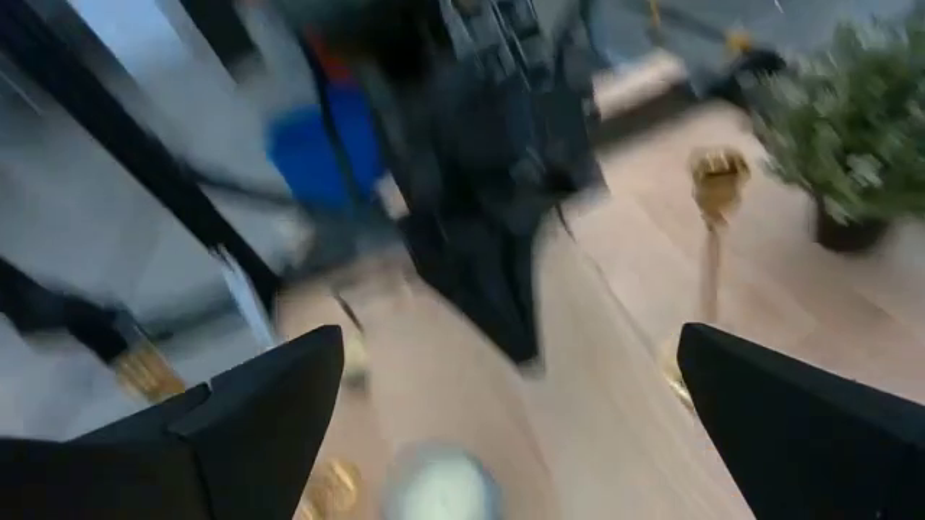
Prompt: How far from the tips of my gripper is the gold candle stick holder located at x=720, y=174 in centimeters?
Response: ~22 cm

